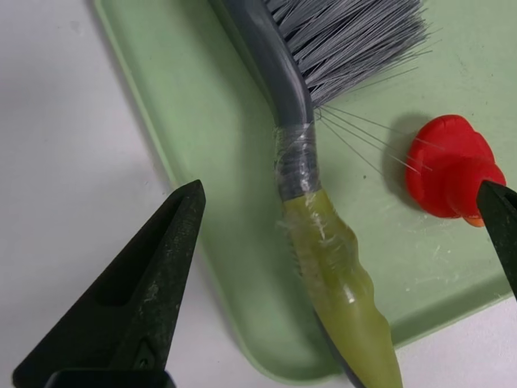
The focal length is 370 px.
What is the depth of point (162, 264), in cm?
8.4
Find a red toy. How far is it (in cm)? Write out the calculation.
Location: (450, 167)
Edge pixels: (430, 213), (476, 131)
Apparent size = √((476 − 430)² + (213 − 131)²) = 94 px
True size ≈ 4.5 cm
Depth = focal length × true size / apparent size = 370 × 4.5 / 94 = 17.7 cm
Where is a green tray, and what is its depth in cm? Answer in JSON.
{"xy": [515, 85], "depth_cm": 19.7}
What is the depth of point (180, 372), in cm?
18.3
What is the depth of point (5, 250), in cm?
16.8
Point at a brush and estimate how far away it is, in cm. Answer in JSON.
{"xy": [311, 142], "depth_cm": 15.0}
